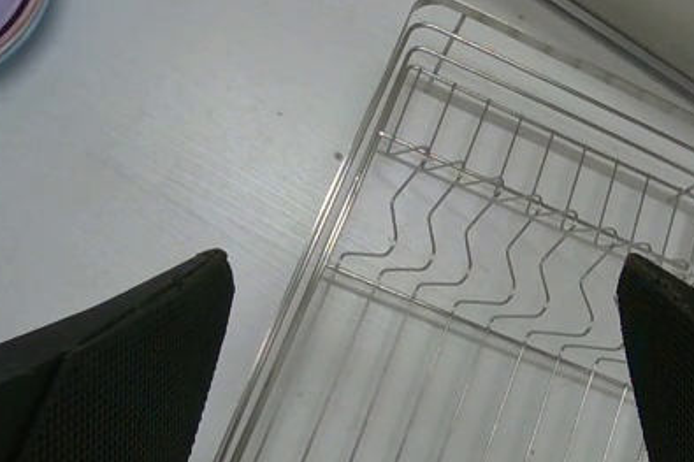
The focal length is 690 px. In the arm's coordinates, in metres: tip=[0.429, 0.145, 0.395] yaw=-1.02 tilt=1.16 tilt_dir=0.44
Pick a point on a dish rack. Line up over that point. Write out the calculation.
Dish rack: at (434, 443)
Spot straight below the gripper: (321, 342)
Gap right in the image: about 0.087 m
Gap up in the image: about -0.072 m
Image right, in the arm's axes = (cos(yaw), sin(yaw)) = (cos(-1.02), sin(-1.02)) = (0.523, -0.852)
Image up, in the arm's axes = (-sin(yaw), cos(yaw)) = (0.852, 0.523)
Move = gap right * image right + gap up * image up = 0.087 * (0.523, -0.852) + (-0.072) * (0.852, 0.523) = (-0.016, -0.112) m
Target = tip + move = (0.429, 0.145) + (-0.016, -0.112) = (0.413, 0.033) m
Length of the move = sqrt((-0.016)^2 + (-0.112)^2) = 0.113 m
Lined up to begin with (within 0.02 m)? 0.113 >= 0.02, so no
